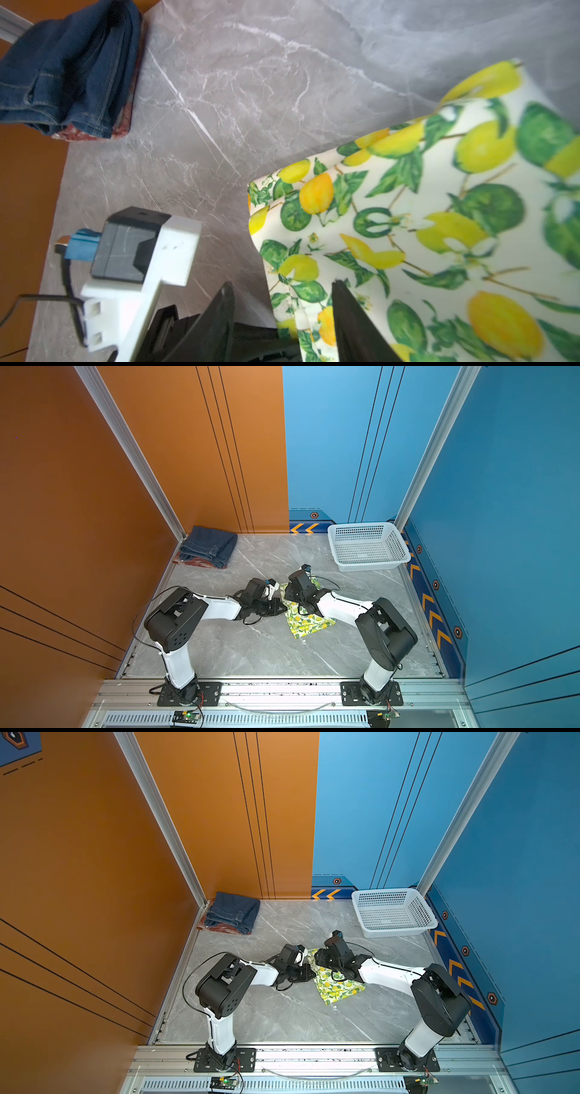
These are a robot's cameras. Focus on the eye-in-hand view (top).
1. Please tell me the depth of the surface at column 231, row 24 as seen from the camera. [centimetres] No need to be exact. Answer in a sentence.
The range from the camera to the surface at column 231, row 24 is 26 cm.
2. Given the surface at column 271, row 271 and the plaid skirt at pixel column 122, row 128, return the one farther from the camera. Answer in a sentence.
For the surface at column 271, row 271 versus the plaid skirt at pixel column 122, row 128, the deeper object is the plaid skirt at pixel column 122, row 128.
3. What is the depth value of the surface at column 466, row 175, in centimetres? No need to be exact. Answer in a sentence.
The camera is separated from the surface at column 466, row 175 by 9 cm.
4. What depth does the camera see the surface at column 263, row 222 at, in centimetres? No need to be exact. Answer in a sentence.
The range from the camera to the surface at column 263, row 222 is 12 cm.
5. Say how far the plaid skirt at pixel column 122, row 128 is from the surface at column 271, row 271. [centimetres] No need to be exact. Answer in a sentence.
The straight-line distance between the plaid skirt at pixel column 122, row 128 and the surface at column 271, row 271 is 34 cm.
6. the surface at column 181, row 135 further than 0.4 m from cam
No
